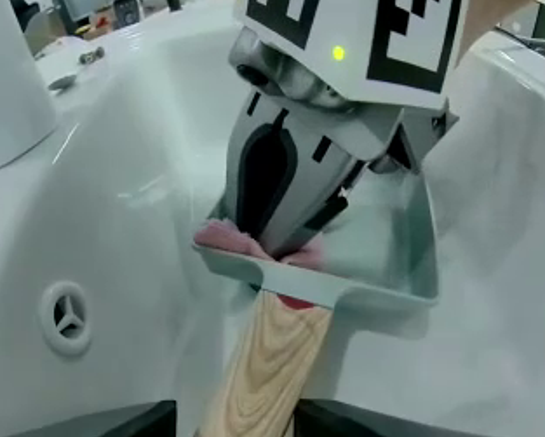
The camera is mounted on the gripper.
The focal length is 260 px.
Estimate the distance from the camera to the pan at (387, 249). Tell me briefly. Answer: About 0.211 m.
